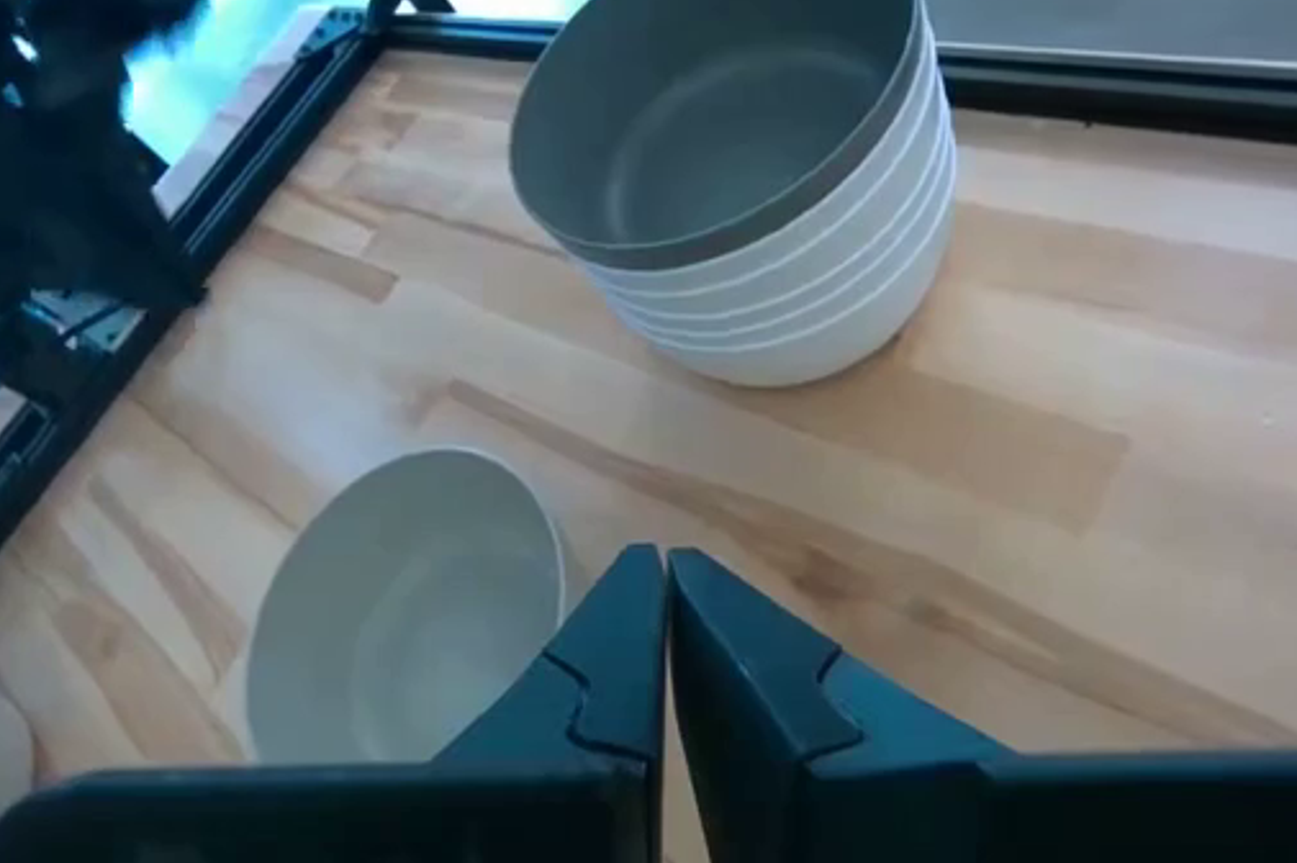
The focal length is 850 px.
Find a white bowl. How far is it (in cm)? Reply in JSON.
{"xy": [414, 604], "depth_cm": 40.9}
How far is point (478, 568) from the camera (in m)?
0.403
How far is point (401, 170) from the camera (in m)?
0.604
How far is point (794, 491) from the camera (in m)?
0.354
